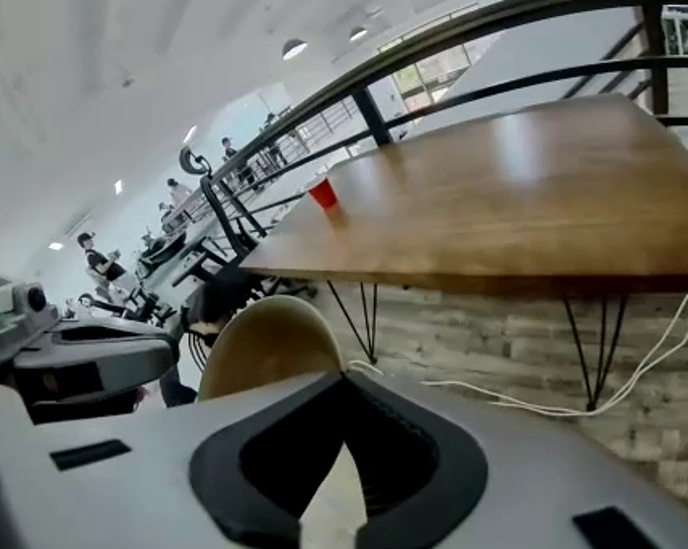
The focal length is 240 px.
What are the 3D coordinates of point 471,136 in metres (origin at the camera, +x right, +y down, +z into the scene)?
(0.326, -0.348, 0.520)

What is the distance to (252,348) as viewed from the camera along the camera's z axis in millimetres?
165

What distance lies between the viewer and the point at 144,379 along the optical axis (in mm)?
114

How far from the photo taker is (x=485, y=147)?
0.450 m

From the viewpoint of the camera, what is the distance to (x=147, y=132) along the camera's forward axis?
3.660 meters

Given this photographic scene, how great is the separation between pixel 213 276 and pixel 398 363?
3.321 ft

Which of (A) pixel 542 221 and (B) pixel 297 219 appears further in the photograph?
(B) pixel 297 219

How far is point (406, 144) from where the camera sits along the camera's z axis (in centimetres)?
70.6

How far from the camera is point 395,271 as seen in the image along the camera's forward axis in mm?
347

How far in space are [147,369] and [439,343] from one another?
3.493 feet

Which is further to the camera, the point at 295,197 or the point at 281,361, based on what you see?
the point at 295,197

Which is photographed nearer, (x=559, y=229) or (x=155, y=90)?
(x=559, y=229)

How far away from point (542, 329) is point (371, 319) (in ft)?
2.610

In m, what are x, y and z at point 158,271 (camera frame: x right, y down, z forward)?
(-1.375, -0.002, 1.557)

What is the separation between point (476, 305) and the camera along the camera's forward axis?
102.5 cm

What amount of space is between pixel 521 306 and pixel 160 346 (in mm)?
1157

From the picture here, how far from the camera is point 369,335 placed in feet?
3.970

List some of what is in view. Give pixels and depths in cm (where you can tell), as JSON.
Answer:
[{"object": "dish", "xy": [266, 340], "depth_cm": 16.3}, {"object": "black railing", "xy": [509, 10]}]
